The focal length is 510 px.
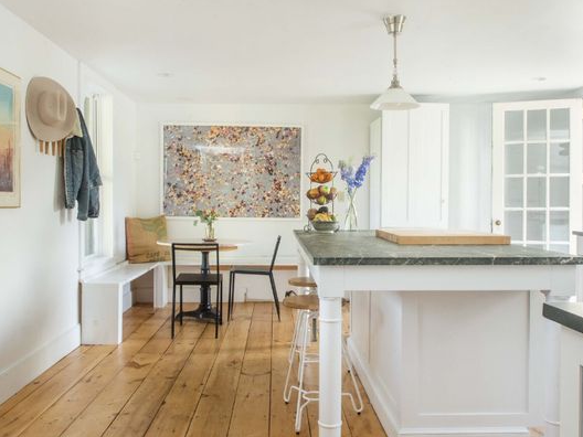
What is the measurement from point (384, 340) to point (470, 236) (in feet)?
2.21

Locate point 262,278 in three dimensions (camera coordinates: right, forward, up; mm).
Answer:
(-320, 5656, -662)

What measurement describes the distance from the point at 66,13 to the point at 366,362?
8.90ft

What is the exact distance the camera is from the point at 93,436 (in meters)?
2.45

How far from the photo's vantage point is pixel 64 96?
3.51 meters

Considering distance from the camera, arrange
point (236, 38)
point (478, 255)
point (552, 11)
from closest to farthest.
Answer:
point (478, 255) → point (552, 11) → point (236, 38)

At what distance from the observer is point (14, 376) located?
9.88 feet

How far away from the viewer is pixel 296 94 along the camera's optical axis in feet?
17.2

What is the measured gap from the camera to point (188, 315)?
15.3 ft

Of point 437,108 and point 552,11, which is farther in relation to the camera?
point 437,108

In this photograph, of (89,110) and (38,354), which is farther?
(89,110)

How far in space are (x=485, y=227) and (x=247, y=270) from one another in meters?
2.53

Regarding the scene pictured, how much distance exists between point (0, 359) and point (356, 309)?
7.09ft

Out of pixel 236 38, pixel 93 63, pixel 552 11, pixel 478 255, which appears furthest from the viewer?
pixel 93 63

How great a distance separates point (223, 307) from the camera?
5.41 meters

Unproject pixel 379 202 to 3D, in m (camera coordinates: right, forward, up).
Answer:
(0.95, 5.54, 0.17)

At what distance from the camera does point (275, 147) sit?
585 centimetres

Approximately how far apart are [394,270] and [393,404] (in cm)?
78

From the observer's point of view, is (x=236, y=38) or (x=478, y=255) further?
(x=236, y=38)

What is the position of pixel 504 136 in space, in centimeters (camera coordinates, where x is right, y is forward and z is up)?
(207, 494, 80)

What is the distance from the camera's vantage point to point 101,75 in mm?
4492

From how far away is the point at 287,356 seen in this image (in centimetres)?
374

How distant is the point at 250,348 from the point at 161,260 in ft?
6.06
